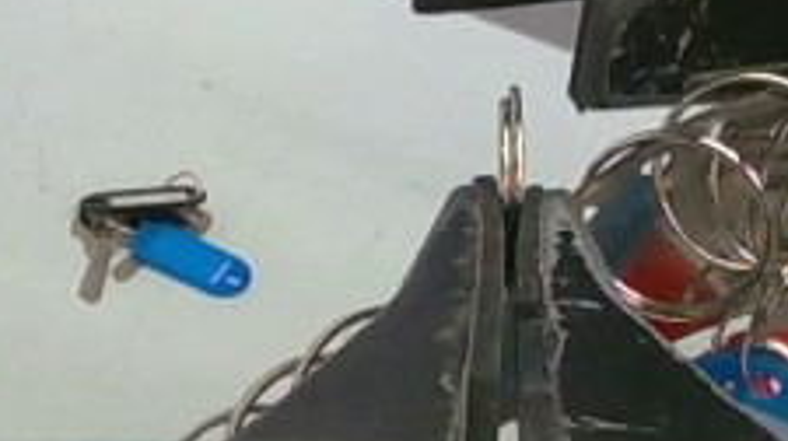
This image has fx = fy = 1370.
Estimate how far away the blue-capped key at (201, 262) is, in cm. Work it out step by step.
Physical size ≈ 5.0 cm
Edges: (133, 231), (251, 286)
Size in the image = √((251 − 133)² + (286 − 231)²) = 130 px
Depth = focal length × physical size / size in the image = 1370 × 5.0 / 130 = 52.7 cm
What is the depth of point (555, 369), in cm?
9.3
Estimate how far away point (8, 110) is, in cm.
57.2
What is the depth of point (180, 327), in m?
0.493
